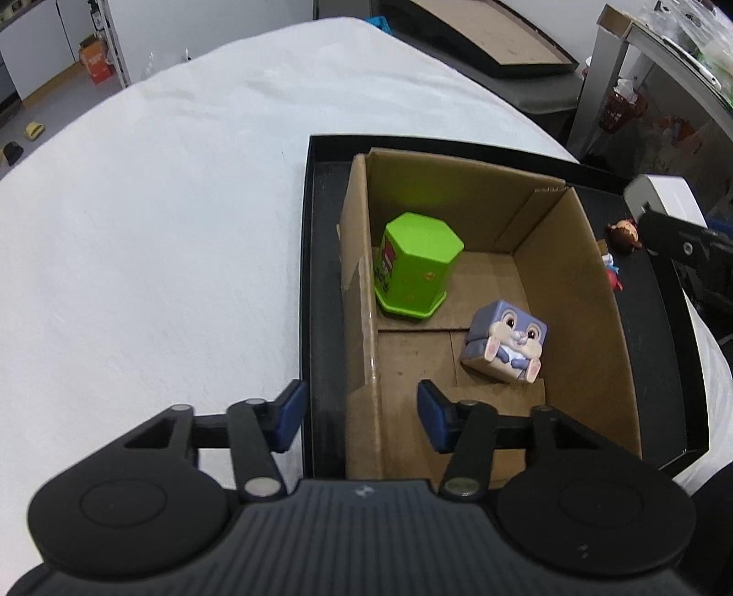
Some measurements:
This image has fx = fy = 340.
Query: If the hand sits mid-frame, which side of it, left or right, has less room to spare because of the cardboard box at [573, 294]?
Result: right
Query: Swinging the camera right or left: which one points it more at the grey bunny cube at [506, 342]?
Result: right
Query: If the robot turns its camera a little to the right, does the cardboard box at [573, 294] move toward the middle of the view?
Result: yes
